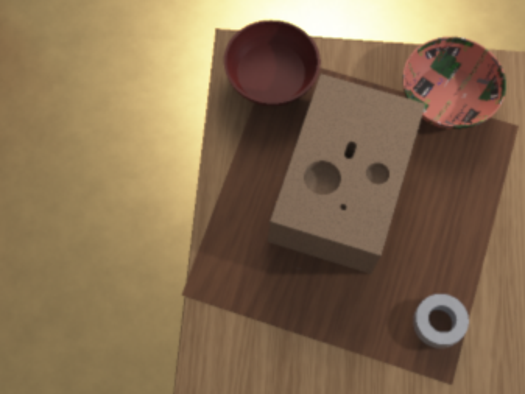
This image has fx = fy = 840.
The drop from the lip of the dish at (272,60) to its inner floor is 29 millimeters.
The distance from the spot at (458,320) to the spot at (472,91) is 306 millimeters.
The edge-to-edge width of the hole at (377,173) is 27 millimeters.
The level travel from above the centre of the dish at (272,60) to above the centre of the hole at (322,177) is 181 millimeters.
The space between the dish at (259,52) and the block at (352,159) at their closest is 7 millimeters.
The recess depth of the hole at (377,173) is 11 millimeters.
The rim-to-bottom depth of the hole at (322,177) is 15 millimeters.
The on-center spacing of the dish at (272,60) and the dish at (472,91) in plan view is 225 millimeters.
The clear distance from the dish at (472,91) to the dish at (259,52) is 102 millimeters.
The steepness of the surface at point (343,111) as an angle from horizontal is 0 deg.
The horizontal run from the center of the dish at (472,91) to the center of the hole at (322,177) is 222 millimeters.
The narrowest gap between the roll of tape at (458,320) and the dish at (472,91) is 206 millimeters.
